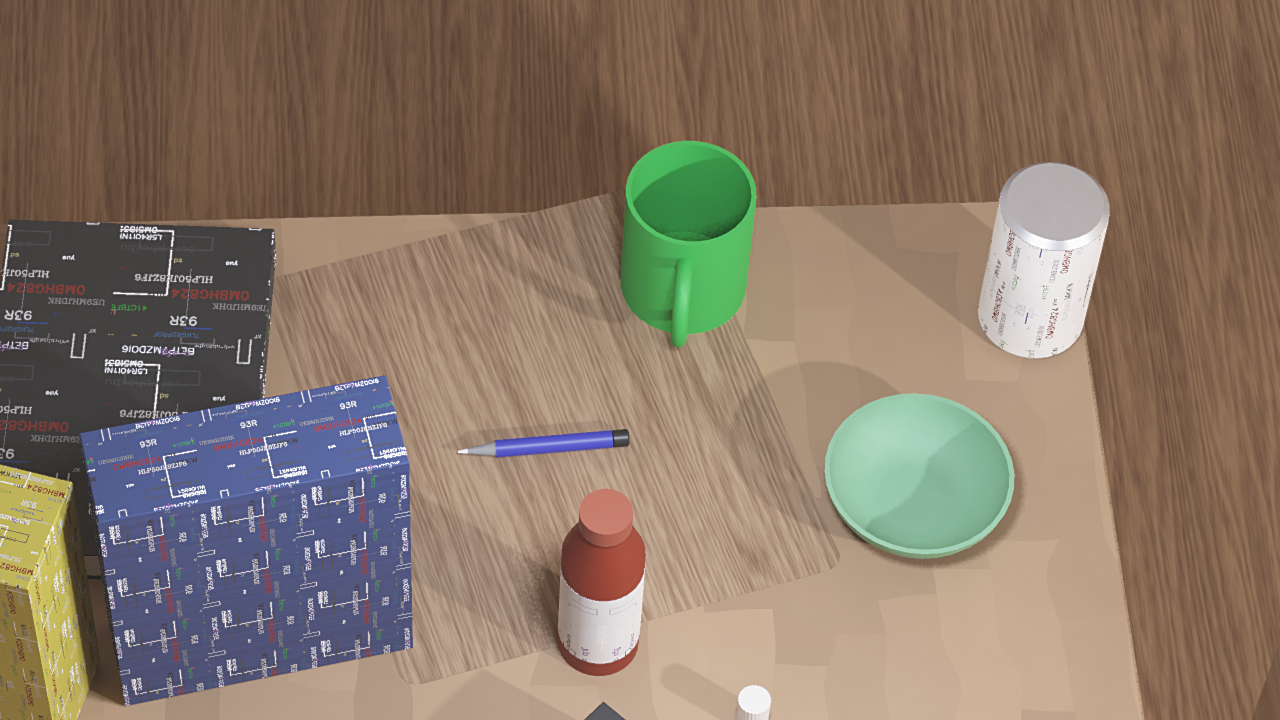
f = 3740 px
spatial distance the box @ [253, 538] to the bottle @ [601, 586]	20 cm
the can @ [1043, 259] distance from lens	223 cm
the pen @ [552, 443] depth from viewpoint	226 cm
